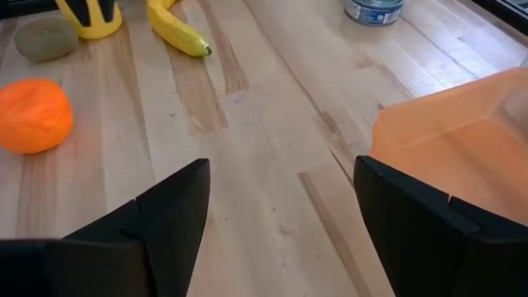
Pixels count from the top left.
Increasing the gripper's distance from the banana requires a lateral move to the right.
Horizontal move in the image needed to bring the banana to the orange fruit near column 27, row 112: left.
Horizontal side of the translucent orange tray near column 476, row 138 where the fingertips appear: left
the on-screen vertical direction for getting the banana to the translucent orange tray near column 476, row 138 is down
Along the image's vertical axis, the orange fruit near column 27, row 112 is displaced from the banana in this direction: down.
